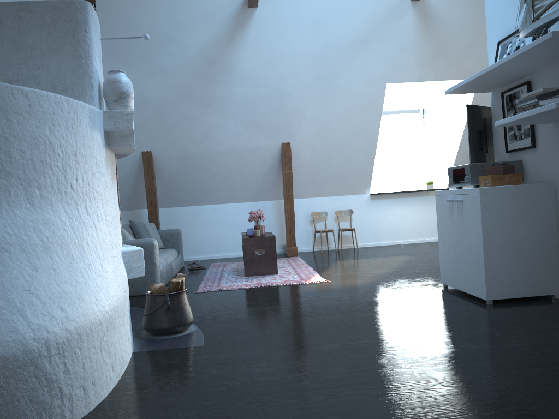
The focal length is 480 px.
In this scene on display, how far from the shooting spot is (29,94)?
247cm

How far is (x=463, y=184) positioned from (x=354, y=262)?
108 inches

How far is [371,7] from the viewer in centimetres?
652

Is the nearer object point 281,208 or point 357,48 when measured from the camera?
point 357,48

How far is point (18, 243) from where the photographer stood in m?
2.25

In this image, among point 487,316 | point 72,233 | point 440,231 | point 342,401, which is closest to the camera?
point 342,401

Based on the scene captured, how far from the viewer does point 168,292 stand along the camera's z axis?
3613mm

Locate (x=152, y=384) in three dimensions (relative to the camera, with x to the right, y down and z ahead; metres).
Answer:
(-0.67, 0.93, 2.56)

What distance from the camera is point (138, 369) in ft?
9.30

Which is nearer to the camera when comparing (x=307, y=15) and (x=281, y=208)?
(x=307, y=15)

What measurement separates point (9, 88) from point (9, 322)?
1149 millimetres

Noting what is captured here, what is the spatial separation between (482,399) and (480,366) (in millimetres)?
421

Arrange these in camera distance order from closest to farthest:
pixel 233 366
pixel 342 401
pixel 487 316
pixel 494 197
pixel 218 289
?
pixel 342 401 → pixel 233 366 → pixel 487 316 → pixel 494 197 → pixel 218 289

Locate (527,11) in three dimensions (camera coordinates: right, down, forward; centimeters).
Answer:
(184, -147, 359)

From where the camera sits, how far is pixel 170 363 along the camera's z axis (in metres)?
2.89

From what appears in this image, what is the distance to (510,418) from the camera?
192 centimetres

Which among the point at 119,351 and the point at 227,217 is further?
the point at 227,217

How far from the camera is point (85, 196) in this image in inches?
111

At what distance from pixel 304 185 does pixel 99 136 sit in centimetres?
561

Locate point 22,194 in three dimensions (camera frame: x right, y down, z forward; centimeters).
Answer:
(-127, -7, 239)

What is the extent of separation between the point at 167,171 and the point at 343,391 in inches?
245

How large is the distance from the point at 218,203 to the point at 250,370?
5.98 m

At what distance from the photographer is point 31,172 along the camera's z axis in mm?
2455
